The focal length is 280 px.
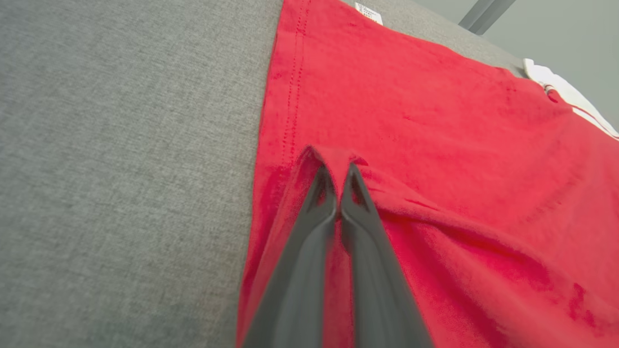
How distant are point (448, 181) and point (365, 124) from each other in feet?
0.20

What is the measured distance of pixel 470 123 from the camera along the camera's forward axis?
0.625 feet

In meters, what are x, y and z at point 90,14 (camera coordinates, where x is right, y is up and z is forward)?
(-0.110, 0.080, 0.136)

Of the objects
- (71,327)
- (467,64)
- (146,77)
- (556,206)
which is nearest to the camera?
(71,327)

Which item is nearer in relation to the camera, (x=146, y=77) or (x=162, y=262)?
(x=162, y=262)

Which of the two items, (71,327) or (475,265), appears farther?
(475,265)

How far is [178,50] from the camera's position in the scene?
141 mm

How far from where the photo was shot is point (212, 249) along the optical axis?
10.9 centimetres

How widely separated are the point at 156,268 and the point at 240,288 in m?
0.03

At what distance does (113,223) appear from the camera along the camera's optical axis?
0.10m

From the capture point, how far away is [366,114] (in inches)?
6.45

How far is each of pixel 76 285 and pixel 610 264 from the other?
296mm

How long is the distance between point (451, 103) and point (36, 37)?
242 mm

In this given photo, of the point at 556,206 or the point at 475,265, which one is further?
the point at 556,206

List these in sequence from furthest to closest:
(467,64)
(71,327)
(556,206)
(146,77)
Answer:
1. (467,64)
2. (556,206)
3. (146,77)
4. (71,327)

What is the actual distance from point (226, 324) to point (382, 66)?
175mm

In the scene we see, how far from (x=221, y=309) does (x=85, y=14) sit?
0.510 feet

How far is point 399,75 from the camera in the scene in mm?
188

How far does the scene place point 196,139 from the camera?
0.408 ft

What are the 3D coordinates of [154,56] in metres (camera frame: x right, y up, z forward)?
(-0.076, 0.058, 0.136)

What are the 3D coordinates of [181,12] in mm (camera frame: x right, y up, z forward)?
(-73, 92, 153)

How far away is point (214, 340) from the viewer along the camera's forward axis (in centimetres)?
9.9

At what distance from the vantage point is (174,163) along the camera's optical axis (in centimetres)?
11.8
